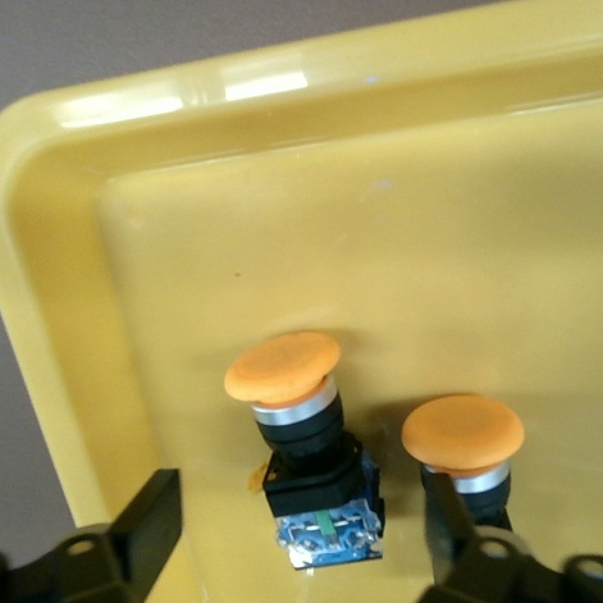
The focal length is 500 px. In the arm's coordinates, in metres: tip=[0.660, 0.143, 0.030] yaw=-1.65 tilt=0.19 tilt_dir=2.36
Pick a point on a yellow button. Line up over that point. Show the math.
Yellow button: at (311, 447)
Where the gripper would land: (307, 489)
Offset right in the image ≈ 0.002 m
Offset up in the image ≈ 0.016 m
Image right, in the arm's axes = (cos(yaw), sin(yaw)) = (cos(-1.65), sin(-1.65)) = (-0.079, -0.997)
Image up, in the arm's axes = (-sin(yaw), cos(yaw)) = (0.997, -0.079)
Move = offset right × image right + offset up × image up = 0.002 × (-0.079, -0.997) + 0.016 × (0.997, -0.079) = (0.016, -0.003) m
Target = tip + move = (0.660, 0.143) + (0.016, -0.003) = (0.676, 0.140) m
Length of the move = √(0.016² + (-0.003)²) = 0.016 m
Lined up before the move (within 0.02 m)? 0.016 < 0.02, so yes
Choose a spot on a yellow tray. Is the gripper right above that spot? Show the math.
Yellow tray: at (503, 192)
Where the gripper would land: (307, 489)
Offset right in the image ≈ 0.062 m
Offset up in the image ≈ 0.095 m
Image right, in the arm's axes = (cos(yaw), sin(yaw)) = (cos(-1.65), sin(-1.65)) = (-0.079, -0.997)
Image up, in the arm's axes = (-sin(yaw), cos(yaw)) = (0.997, -0.079)
Move = offset right × image right + offset up × image up = 0.062 × (-0.079, -0.997) + 0.095 × (0.997, -0.079) = (0.090, -0.069) m
Target = tip + move = (0.660, 0.143) + (0.090, -0.069) = (0.750, 0.074) m
Length of the move = √(0.090² + (-0.069)²) = 0.113 m
Lined up (within 0.02 m)? 0.113 ≥ 0.02, so no
